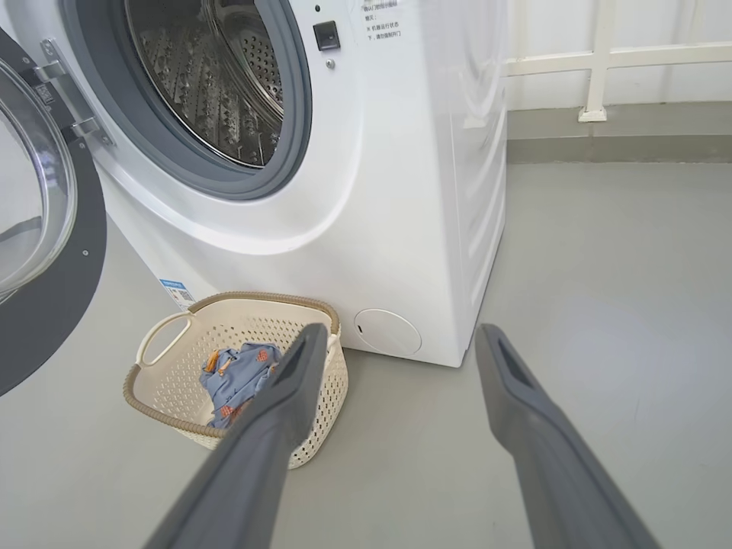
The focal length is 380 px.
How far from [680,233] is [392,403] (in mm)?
619

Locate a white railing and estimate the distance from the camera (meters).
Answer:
(663, 54), 0.798 meters

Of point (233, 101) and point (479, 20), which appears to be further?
point (233, 101)

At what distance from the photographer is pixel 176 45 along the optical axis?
53.6 centimetres

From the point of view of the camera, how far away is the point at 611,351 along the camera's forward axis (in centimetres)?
51.1

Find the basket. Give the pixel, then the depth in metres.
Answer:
(159,380), 0.550 metres

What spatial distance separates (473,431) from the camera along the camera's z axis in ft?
1.557

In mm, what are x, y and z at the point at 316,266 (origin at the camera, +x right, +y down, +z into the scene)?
(-63, -10, 506)

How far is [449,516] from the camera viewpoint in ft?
1.335

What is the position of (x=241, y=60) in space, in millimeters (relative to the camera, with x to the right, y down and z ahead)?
(-187, -323, 577)

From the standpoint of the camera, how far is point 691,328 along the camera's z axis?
50.7cm

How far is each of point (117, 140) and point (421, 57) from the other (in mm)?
440

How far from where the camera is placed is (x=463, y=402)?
50.9cm

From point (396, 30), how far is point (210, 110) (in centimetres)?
37.5

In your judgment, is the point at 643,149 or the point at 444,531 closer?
the point at 444,531

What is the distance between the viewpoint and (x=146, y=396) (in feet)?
1.708

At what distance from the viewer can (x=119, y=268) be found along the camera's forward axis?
41.71 inches

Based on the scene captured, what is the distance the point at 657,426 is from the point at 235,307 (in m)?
0.601

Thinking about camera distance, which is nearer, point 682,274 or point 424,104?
point 424,104
